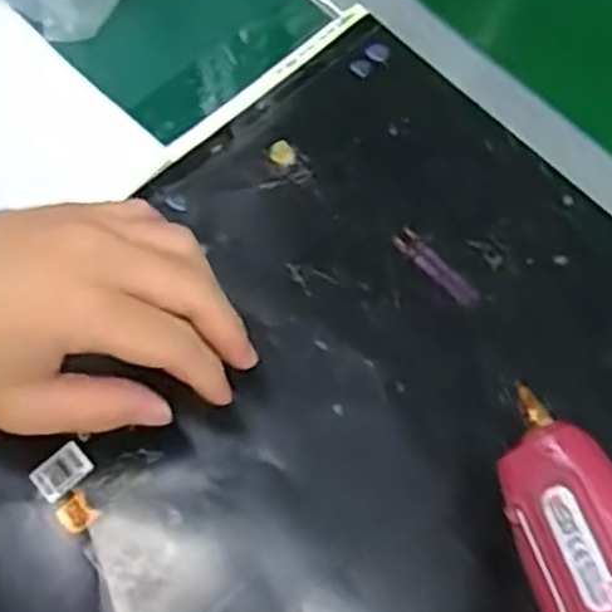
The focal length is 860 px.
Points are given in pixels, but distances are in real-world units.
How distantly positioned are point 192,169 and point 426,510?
200mm

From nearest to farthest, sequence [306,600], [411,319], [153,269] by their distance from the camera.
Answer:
[153,269]
[306,600]
[411,319]

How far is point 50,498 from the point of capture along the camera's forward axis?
385 mm

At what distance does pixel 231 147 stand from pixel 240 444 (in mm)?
153

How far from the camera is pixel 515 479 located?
12.51 inches

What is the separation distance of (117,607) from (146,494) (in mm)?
46

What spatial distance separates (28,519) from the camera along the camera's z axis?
0.382 metres

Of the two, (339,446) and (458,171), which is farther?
(458,171)

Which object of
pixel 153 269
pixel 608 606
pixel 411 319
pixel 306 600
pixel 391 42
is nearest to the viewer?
pixel 608 606

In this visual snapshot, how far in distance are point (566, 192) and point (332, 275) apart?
0.413ft

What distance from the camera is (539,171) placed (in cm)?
44.1

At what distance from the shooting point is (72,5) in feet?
1.450

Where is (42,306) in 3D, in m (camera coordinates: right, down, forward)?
(-0.087, 0.000, 0.281)

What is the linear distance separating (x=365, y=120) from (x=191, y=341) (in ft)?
0.620

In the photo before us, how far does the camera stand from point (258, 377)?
1.346 ft

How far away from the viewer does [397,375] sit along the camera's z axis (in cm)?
41.1

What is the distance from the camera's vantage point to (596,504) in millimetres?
300

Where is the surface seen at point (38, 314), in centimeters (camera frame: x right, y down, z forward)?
(-8.8, 0.3, 28.1)

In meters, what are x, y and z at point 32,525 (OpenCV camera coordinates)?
(-0.119, 0.094, 0.381)

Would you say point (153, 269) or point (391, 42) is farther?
point (391, 42)

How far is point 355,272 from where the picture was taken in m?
0.427

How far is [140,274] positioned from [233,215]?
0.441ft

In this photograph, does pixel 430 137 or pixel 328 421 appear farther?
pixel 430 137
